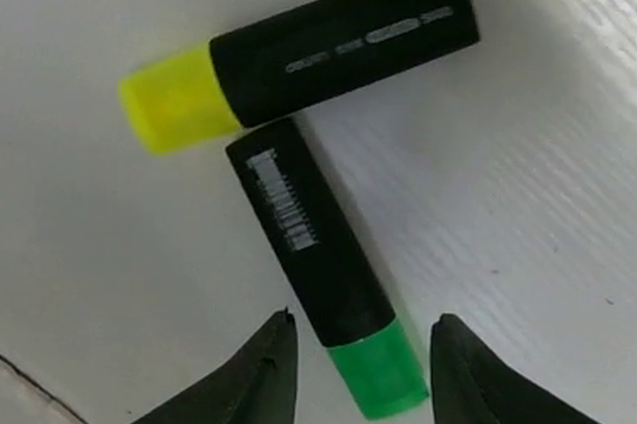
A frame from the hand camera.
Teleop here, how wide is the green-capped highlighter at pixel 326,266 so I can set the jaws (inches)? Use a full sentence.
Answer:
To fit around the green-capped highlighter at pixel 326,266, the fingers should spread 1.0 in.
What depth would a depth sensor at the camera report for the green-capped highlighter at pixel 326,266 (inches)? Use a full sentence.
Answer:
In camera coordinates, the green-capped highlighter at pixel 326,266 has a depth of 8.3 in.
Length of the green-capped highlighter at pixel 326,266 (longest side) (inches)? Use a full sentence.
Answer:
Lengthwise, the green-capped highlighter at pixel 326,266 comes in at around 4.1 in.
